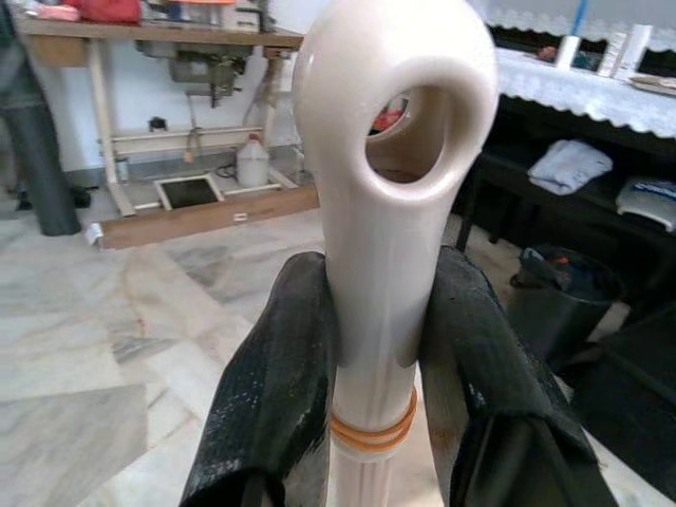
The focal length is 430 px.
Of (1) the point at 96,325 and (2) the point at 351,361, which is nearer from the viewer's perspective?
(2) the point at 351,361

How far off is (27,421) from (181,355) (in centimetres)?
34.7

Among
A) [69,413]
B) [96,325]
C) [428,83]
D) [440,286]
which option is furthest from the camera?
[96,325]

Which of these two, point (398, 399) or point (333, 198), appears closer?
point (333, 198)

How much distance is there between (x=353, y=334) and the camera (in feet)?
0.275

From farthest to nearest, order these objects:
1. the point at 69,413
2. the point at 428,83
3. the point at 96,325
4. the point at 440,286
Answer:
the point at 96,325 → the point at 69,413 → the point at 440,286 → the point at 428,83

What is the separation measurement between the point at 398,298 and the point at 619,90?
4.829 feet

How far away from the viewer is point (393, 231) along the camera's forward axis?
6.8cm

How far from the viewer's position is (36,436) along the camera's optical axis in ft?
3.037

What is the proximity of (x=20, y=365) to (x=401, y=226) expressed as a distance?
1.316m

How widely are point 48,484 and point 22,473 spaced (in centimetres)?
6.3

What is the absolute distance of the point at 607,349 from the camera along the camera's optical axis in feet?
3.293

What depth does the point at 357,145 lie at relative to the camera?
2.39 inches

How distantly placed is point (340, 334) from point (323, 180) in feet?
0.110

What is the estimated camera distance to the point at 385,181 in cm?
6.5

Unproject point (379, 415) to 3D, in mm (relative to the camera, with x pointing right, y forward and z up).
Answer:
(8, 101, -38)

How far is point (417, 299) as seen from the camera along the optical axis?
0.260 ft

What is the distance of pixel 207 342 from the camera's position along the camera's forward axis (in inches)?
46.33

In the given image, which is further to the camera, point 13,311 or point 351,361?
point 13,311

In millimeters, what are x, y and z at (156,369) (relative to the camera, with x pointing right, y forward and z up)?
(-486, 1087, -288)

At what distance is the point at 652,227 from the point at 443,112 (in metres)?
1.358

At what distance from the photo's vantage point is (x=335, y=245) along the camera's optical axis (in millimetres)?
75

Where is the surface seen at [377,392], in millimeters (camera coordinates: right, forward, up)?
(7, 95, -30)
